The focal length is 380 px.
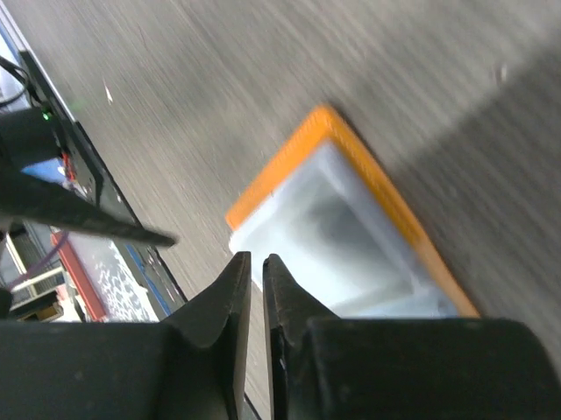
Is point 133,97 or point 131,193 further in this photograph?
point 131,193

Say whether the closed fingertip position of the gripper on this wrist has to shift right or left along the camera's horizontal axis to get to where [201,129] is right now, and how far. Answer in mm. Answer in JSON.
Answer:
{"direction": "left", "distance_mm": 34}

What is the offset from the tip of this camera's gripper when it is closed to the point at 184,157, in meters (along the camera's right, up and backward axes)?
(-0.051, 0.053, -0.089)

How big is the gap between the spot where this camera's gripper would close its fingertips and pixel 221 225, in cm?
9.2

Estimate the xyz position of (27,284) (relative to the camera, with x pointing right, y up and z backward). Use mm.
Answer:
(-2272, -674, -3267)

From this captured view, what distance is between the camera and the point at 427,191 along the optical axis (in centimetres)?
12.2

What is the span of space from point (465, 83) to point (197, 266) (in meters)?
0.234

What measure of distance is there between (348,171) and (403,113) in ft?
0.085

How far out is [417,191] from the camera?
0.125 metres

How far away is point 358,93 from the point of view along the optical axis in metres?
0.127

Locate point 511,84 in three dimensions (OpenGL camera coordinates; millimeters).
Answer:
(56, 31, -94)

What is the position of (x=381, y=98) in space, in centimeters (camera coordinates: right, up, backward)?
(3.2, 3.5, -12.1)

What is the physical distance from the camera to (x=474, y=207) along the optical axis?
0.113 metres

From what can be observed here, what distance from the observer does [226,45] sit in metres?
0.167

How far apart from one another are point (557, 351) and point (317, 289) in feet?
0.275

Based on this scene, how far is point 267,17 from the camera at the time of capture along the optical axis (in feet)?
0.471

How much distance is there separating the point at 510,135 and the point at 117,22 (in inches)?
9.22

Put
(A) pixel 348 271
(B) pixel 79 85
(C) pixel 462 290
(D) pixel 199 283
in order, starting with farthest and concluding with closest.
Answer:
(B) pixel 79 85
(D) pixel 199 283
(A) pixel 348 271
(C) pixel 462 290

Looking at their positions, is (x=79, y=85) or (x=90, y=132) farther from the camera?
(x=90, y=132)

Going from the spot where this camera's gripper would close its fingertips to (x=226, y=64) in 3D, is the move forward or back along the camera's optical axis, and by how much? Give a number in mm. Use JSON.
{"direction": "forward", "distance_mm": 23}

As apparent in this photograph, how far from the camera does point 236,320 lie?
90 mm

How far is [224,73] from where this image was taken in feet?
0.577

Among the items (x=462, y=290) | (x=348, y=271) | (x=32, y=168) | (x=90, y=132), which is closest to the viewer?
(x=462, y=290)

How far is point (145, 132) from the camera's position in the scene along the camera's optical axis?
10.59 inches

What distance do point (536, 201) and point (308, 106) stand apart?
0.081m

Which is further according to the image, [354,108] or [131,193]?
[131,193]

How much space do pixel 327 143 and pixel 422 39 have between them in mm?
43
